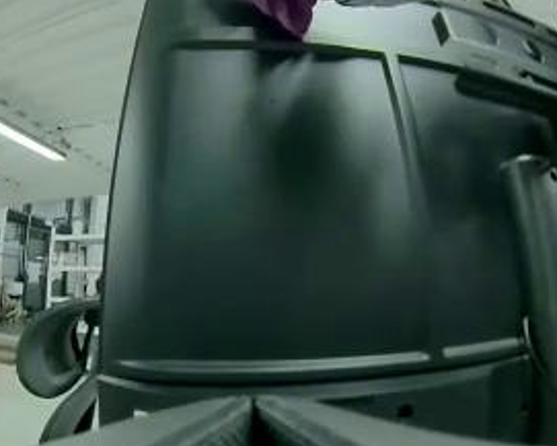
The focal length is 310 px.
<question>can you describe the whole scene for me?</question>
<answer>a big dark panel with raised ridges fills most of the view, with something purple at the top edge and dark gripper fingers at the bottom. off to the left there's a pale ceiling with a lit strip light, and shelves in the background.</answer>
<question>is the point at <260, 212> closer than 20cm to the camera
Write 1 for yes and 0 for no.</question>
<answer>0</answer>
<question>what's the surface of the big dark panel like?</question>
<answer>it's smooth and slightly shiny, with raised ridges dividing it into sections.</answer>
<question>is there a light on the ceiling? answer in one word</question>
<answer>yes</answer>
<question>Give me the depth of point <89, 136>. Give it in centimeters.</question>
<answer>roughly 295.5cm</answer>
<question>how far away is point <473, 11> from the camera in this shot
Give it in centimeters.</question>
<answer>roughly 26.0cm</answer>
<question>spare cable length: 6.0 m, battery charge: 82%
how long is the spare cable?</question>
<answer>6.0 m</answer>
